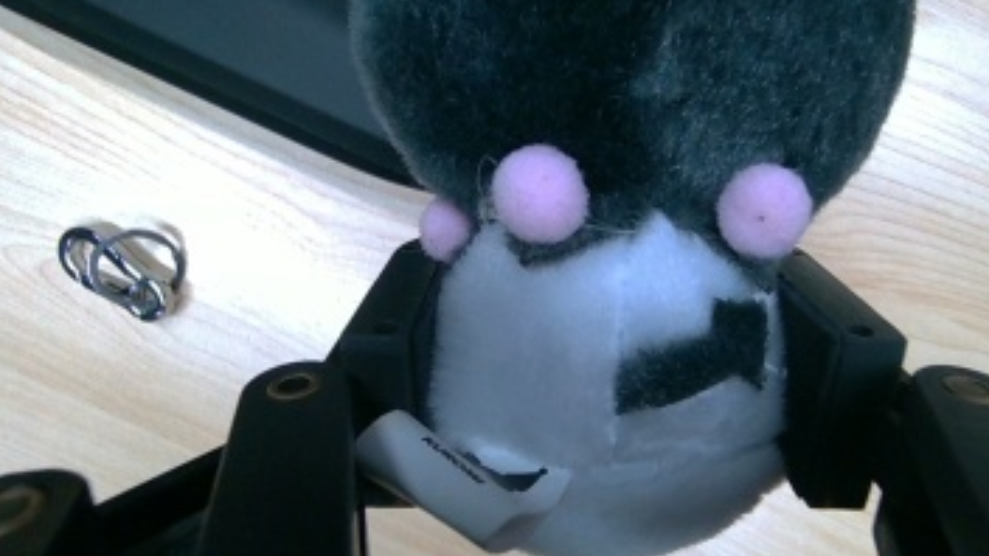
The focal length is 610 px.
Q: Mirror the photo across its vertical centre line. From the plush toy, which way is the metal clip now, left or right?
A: Right.
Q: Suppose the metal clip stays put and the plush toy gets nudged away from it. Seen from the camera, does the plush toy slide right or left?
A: Right.
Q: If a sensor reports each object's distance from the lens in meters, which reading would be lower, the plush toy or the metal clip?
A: The plush toy.
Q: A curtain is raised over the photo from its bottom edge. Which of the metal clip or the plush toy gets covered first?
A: The metal clip.
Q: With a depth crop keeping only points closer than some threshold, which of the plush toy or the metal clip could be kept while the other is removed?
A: The plush toy.
